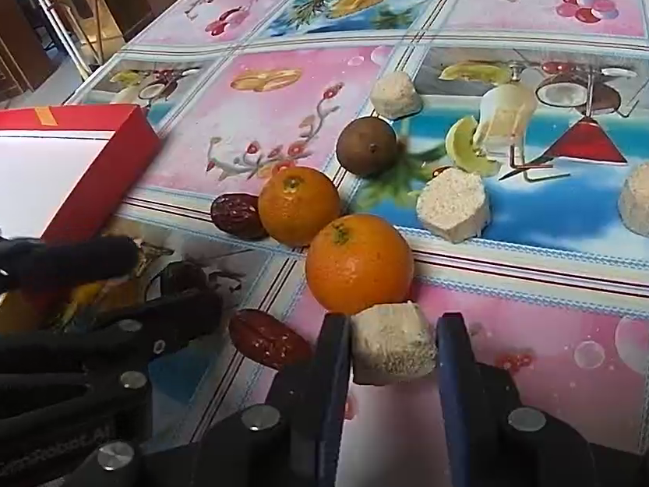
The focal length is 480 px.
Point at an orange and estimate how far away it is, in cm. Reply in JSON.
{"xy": [358, 266], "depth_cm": 14.3}
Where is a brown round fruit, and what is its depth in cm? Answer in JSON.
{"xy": [366, 149], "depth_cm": 19.4}
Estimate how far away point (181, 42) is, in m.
0.372
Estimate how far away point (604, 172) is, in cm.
17.9
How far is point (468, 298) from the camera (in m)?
0.157
